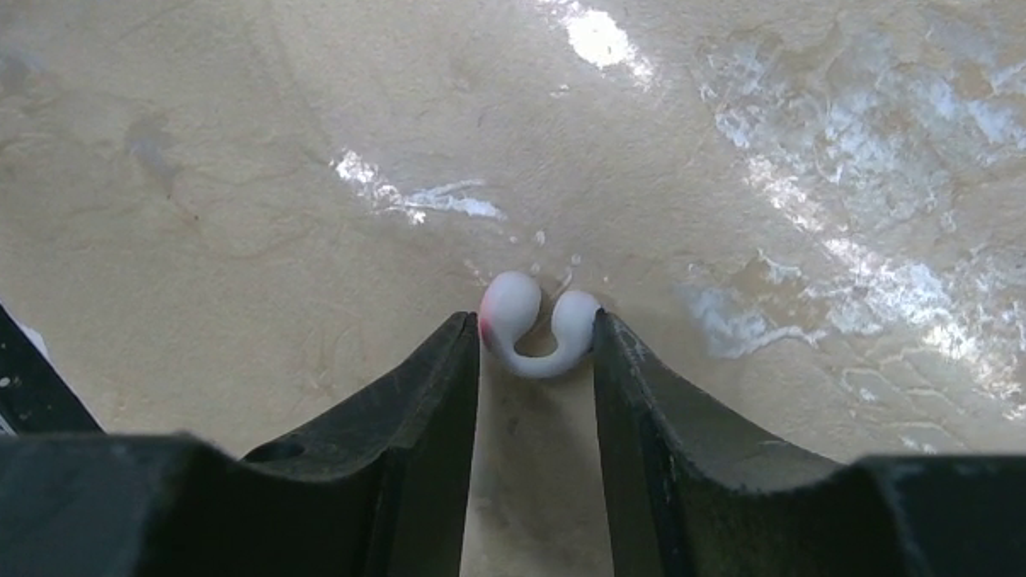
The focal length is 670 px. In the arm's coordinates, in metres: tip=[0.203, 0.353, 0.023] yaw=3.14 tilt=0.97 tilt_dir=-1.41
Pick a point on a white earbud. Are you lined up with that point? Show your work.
White earbud: pixel (513, 297)
Where the gripper would land if lowered straight down: (542, 325)
Offset right in the picture ≈ -0.006 m
Offset up in the picture ≈ 0.007 m
Picture right, in the arm's axes = (cos(yaw), sin(yaw)) = (cos(3.14), sin(3.14)) = (-1.000, 0.002)
Picture up, in the arm's axes = (-sin(yaw), cos(yaw)) = (-0.002, -1.000)
Move = offset right × picture right + offset up × picture up = -0.006 × (-1.000, 0.002) + 0.007 × (-0.002, -1.000) = (0.006, -0.007) m
Target = tip + move = (0.203, 0.353) + (0.006, -0.007) = (0.209, 0.346) m
Length of the move = √(0.006² + (-0.007)²) = 0.009 m
Lined up (within 0.02 m)? 0.009 < 0.02, so yes
